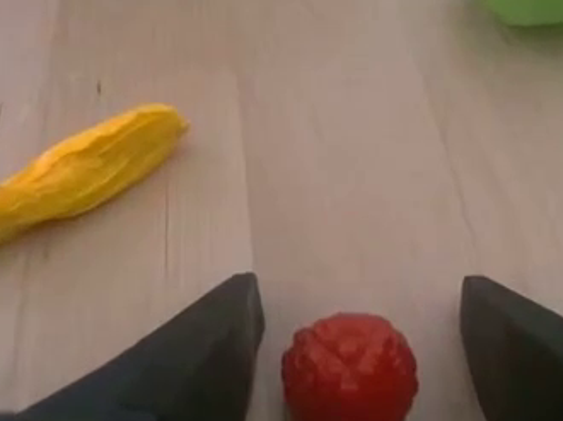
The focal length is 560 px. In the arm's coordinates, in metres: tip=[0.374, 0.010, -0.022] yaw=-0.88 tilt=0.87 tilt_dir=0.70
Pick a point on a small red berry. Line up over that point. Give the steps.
Small red berry: pixel (350, 384)
Going straight down, the gripper lands at: (365, 308)
Error right in the image ≈ -0.005 m
Error up in the image ≈ -0.018 m
Image right, in the arm's axes = (cos(yaw), sin(yaw)) = (cos(-0.88), sin(-0.88)) = (0.637, -0.771)
Image up, in the arm's axes = (-sin(yaw), cos(yaw)) = (0.771, 0.637)
Move = error right * image right + error up * image up = -0.005 * (0.637, -0.771) + (-0.018) * (0.771, 0.637) = (-0.017, -0.008) m
Goal = tip + move = (0.374, 0.010) + (-0.017, -0.008) = (0.357, 0.002) m
Distance to move = sqrt((-0.017)^2 + (-0.008)^2) = 0.019 m
Lined up before moving (within 0.02 m)? 0.019 < 0.02, so yes
